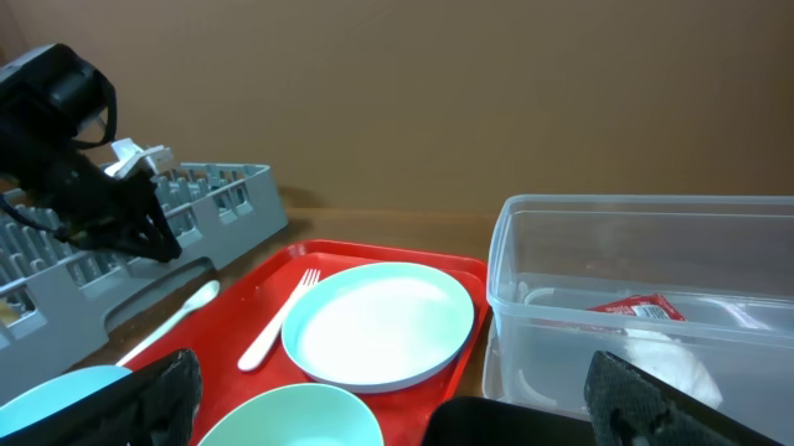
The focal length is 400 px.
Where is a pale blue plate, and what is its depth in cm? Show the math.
Location: (376, 328)
Edge pixels: (283, 327), (470, 327)
Span in the image = 470 - 283 = 187 px
Physical span ≈ 17.9 cm
Distance = focal length * physical span / span in the image = 400 * 17.9 / 187 = 38.3 cm
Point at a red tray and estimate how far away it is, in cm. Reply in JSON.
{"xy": [218, 332], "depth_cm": 42.1}
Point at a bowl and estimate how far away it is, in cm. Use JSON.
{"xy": [313, 414], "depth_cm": 27.6}
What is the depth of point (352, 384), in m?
0.317
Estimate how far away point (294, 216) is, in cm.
69.9
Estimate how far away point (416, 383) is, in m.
0.321
